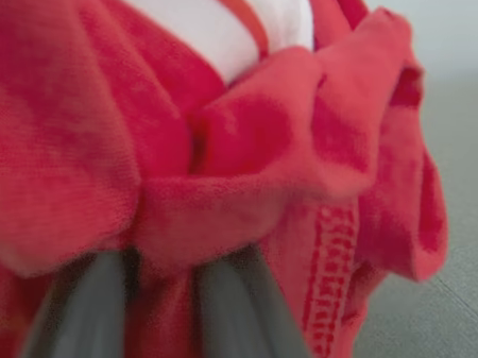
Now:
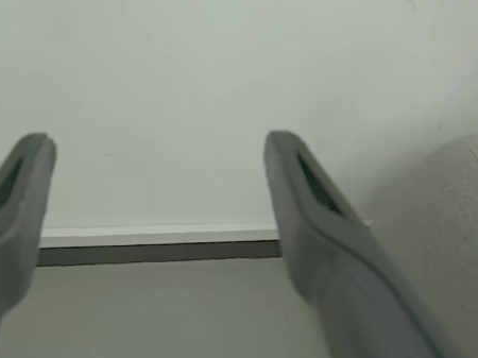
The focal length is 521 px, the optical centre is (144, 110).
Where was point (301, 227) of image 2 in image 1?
on the gripper
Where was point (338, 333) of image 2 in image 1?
on the gripper
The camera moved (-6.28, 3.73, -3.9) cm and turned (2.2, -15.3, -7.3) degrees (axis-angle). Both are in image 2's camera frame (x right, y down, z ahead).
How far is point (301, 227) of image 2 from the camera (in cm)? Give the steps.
In image 1: it moves with the camera, so can't triangulate
Estimated depth ≈ 8.3 cm
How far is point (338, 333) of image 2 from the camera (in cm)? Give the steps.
In image 1: it moves with the camera, so can't triangulate
Estimated depth ≈ 7.2 cm
